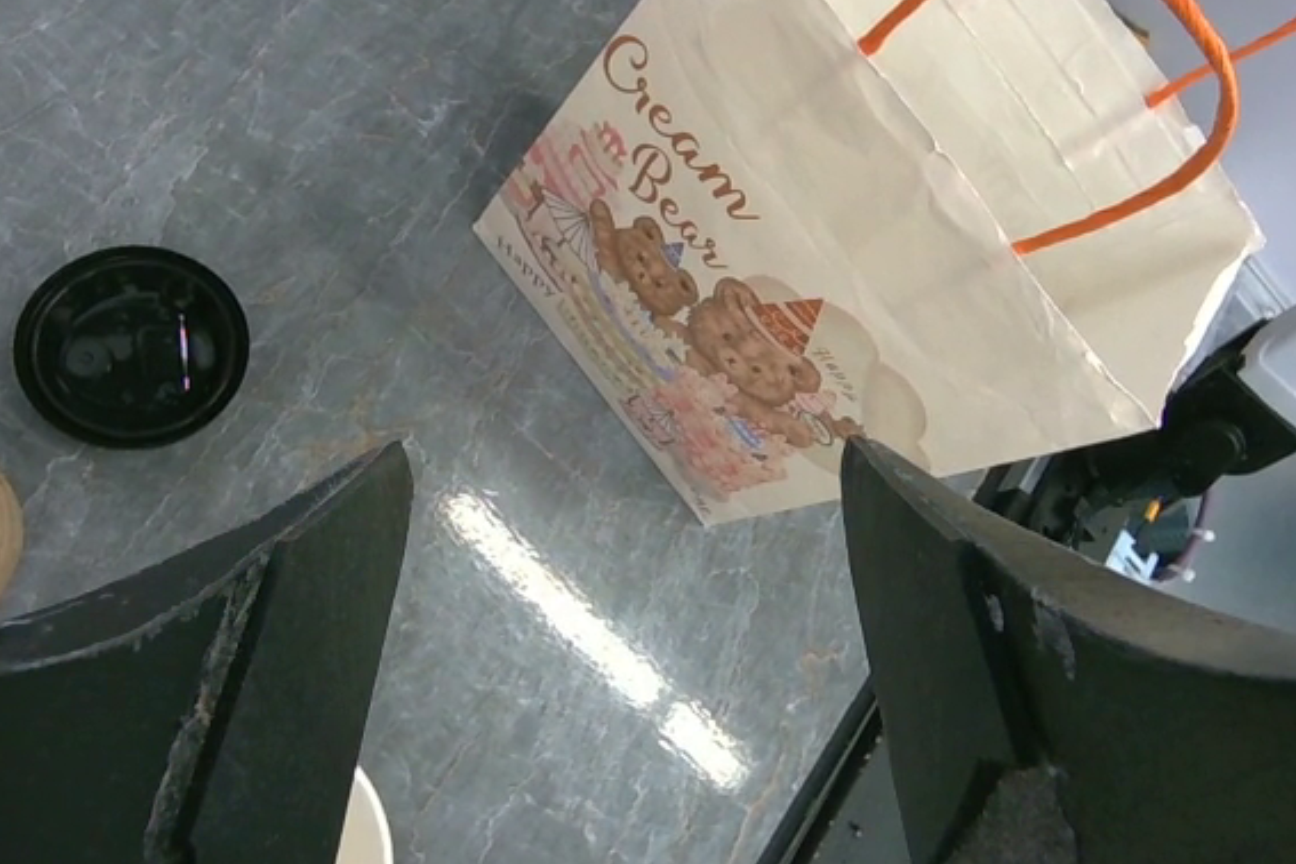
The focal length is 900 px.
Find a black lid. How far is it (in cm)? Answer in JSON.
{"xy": [133, 337], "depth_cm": 39.7}
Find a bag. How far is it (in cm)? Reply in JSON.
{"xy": [773, 200], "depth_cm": 30.9}
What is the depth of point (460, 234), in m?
0.48
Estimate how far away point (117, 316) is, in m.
0.39
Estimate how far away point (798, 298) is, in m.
0.33
